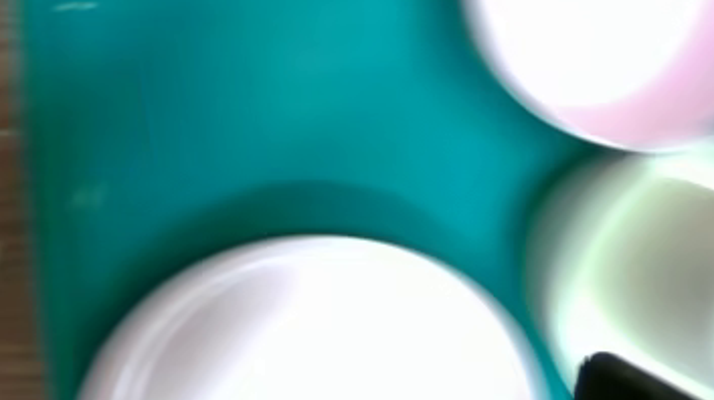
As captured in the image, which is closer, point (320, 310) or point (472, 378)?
point (320, 310)

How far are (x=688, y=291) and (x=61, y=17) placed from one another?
23.8cm

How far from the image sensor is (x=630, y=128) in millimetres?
245

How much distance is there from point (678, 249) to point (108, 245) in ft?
0.679

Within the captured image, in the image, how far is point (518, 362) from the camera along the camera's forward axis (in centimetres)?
27.6

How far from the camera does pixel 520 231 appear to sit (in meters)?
0.290

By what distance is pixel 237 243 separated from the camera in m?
0.265

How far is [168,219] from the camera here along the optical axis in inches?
10.11

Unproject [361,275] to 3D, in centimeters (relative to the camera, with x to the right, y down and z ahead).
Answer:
(0.1, 2.9, 25.8)

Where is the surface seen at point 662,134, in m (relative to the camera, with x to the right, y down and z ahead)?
(0.105, -0.023, 0.242)

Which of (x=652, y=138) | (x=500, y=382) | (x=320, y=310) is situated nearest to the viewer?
(x=652, y=138)

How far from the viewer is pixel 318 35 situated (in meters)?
0.255

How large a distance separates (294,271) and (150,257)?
5.9 centimetres

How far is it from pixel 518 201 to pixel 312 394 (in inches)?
4.62

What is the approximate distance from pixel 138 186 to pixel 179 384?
0.261 ft

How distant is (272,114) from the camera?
258 mm

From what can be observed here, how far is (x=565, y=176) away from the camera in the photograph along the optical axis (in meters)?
0.287

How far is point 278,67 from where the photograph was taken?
0.254m

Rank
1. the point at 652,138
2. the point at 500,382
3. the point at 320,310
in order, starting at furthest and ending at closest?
the point at 500,382
the point at 320,310
the point at 652,138

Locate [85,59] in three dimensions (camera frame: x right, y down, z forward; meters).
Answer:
(-0.104, -0.054, 0.237)

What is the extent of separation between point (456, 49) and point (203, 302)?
0.463ft

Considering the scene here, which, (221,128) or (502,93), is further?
(502,93)

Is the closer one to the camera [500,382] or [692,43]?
[692,43]
